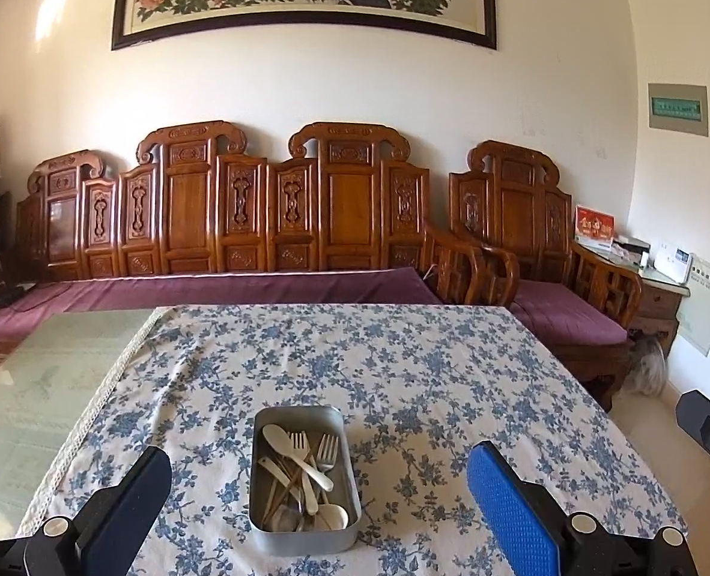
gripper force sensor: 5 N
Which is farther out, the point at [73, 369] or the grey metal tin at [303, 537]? The point at [73, 369]
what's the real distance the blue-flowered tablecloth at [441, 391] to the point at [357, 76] 1.42 m
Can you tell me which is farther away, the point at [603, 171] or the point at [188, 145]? The point at [603, 171]
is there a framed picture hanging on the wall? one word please yes
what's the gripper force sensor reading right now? 5 newtons
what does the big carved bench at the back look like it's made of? dark, polished wood
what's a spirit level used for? it's used to check whether a surface is perfectly horizontal or vertical.
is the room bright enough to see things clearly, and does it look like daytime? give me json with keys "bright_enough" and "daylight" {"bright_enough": true, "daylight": true}
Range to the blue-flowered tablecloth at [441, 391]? 0.64 m
